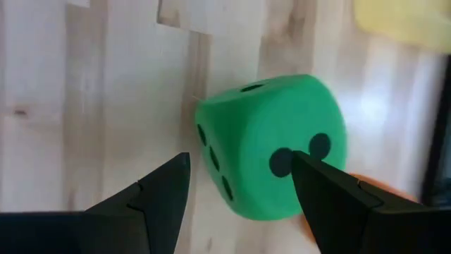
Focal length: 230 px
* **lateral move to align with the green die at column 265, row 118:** 0.01 m right
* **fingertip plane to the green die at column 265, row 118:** 0.02 m
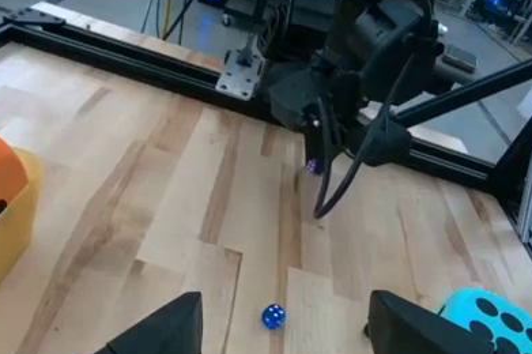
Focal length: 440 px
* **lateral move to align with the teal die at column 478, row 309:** 0.15 m right
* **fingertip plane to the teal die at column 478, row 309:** 0.18 m
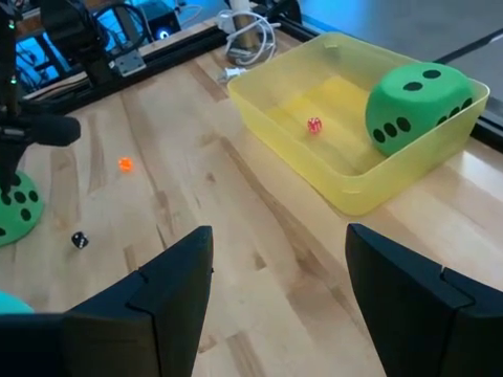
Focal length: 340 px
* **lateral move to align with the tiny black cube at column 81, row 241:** 0.22 m left
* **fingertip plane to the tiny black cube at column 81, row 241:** 0.26 m
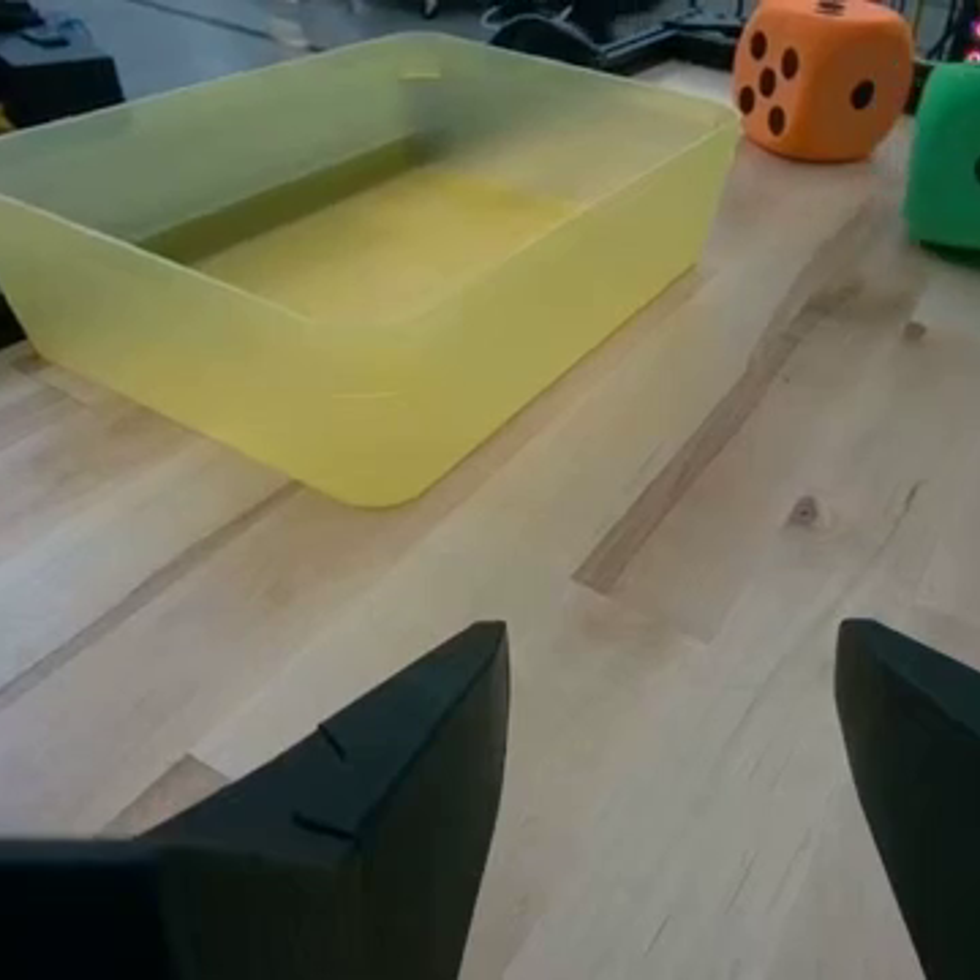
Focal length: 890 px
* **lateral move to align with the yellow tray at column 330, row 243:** 0.13 m left
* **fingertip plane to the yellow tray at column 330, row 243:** 0.32 m
